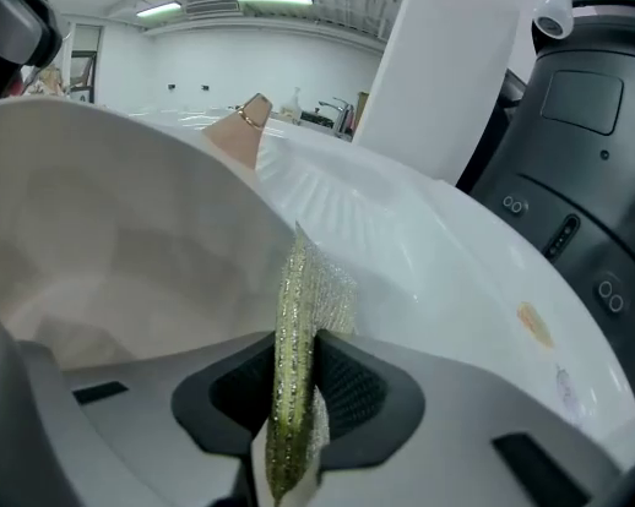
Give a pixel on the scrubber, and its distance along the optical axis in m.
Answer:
[297,347], 0.090 m

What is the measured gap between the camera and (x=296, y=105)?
2.419 feet

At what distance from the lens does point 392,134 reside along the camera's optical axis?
31.4 cm

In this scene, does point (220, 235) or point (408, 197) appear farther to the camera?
point (408, 197)

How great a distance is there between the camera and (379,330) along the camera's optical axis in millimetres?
155

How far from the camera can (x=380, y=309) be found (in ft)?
0.524

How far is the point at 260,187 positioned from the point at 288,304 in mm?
94

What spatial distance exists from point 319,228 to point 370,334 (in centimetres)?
10.9

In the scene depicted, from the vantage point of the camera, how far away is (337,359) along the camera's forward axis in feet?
0.267

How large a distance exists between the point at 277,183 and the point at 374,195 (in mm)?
161

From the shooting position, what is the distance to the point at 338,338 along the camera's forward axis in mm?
93

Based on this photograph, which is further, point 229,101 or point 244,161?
point 229,101

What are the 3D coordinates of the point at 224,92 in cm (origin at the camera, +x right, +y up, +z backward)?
(-188.2, 338.5, -279.6)

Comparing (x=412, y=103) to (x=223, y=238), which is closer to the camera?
(x=223, y=238)

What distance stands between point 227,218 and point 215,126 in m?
0.077

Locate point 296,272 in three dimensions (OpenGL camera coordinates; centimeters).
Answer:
(-1.2, -1.1, -10.2)

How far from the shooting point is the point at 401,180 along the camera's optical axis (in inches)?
10.95

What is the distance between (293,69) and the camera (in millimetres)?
2510
